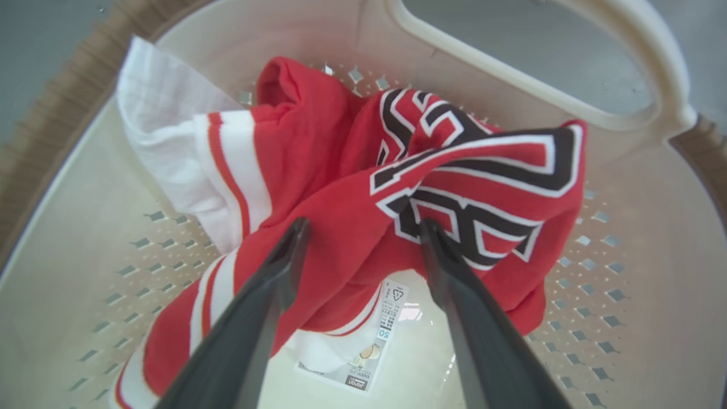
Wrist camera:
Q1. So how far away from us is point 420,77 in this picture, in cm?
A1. The distance between the lens and point 420,77 is 10.5 centimeters.

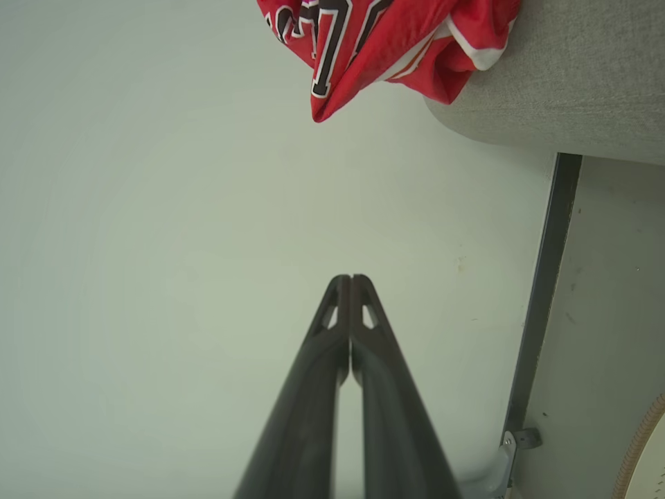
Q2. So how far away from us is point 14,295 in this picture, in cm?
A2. The distance between the lens and point 14,295 is 53.6 centimeters.

